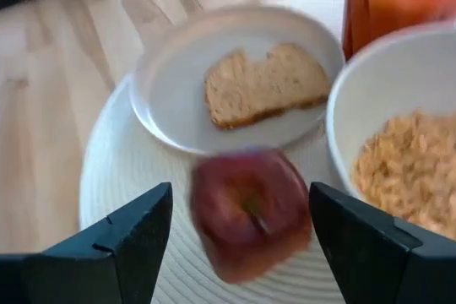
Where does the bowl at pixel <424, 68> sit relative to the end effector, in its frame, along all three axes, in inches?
4.5 inches right, 1.8 inches up, 3.1 inches forward
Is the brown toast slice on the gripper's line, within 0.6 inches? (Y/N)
N
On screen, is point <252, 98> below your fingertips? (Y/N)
N
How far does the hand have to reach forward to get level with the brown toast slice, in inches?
5.6 inches
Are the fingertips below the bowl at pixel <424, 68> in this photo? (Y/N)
Y
